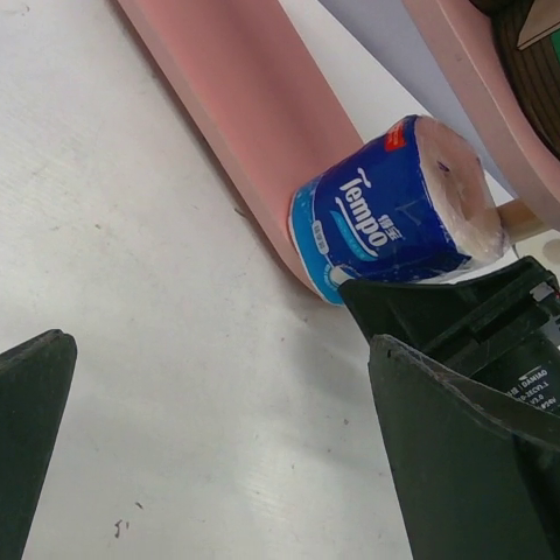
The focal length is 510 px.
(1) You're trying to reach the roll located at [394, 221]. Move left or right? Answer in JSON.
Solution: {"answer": "right"}
